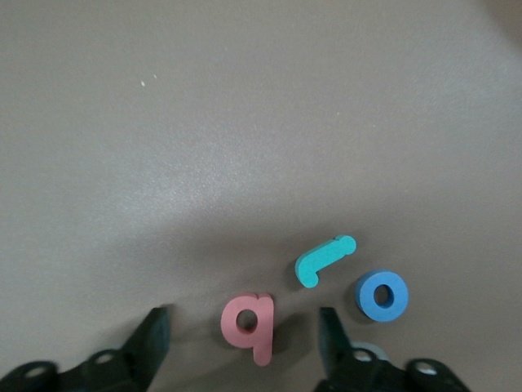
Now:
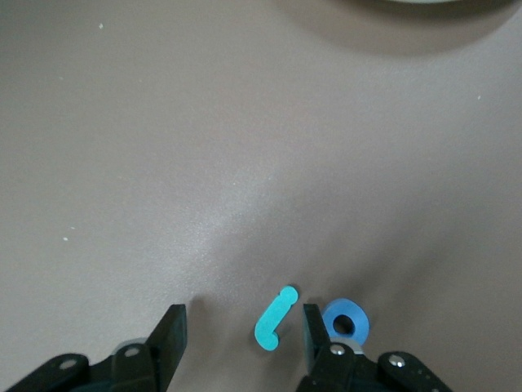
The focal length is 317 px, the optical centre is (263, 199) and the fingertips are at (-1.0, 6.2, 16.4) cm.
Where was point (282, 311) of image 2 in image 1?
[334, 257]
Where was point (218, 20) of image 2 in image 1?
out of view
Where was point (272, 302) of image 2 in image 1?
[328, 244]
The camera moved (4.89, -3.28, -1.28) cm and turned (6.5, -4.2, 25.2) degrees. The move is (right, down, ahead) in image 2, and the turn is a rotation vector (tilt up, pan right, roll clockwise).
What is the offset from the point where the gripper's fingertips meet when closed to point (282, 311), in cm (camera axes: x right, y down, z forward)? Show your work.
In image 1: (334, 257)
Lens distortion: small
Without the rotation = (334, 257) rotated by (-6.5, 4.2, -25.2) degrees = (387, 253)
Shift in x = 387 − 282 = 105 px
Pixels from centre = 387 − 263 = 124 px
Depth = (focal length × move right − pixels from centre × move ahead) ÷ shift = (317 × 4.89 − 124 × (-1.28)) ÷ 105 = (1550.13 − (-158.72)) ÷ 105 = 1708.85 ÷ 105 = 16.3 cm
Right of the camera = (x − centre x) × depth ÷ focal length = (282 − 263) × 16.3 ÷ 317 = 1.0 cm
Down from the camera = (y − centre y) × depth ÷ focal length = (311 − 199) × 16.3 ÷ 317 = 5.8 cm
From the fingertips = (right, down, depth) − fingertips = (1.0, 5.8, 16.3) − (-1.0, 6.2, 16.4) = (2.0, -0.4, -0.1) cm
Is that point where the fingertips would close? maybe
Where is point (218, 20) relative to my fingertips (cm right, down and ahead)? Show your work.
In image 1: out of view, so can't triangulate
Estimated depth ≈ 20.0 cm
Right of the camera = (x − centre x) × depth ÷ focal length = (218 − 263) × 20.0 ÷ 317 = -2.8 cm
Down from the camera = (y − centre y) × depth ÷ focal length = (20 − 199) × 20.0 ÷ 317 = -11.3 cm
From the fingertips = (right, down, depth) − fingertips = (-2.8, -11.3, 20.0) − (-1.0, 6.2, 16.4) = (-1.8, -17.5, 3.6) cm
Is that point where the fingertips would close? no
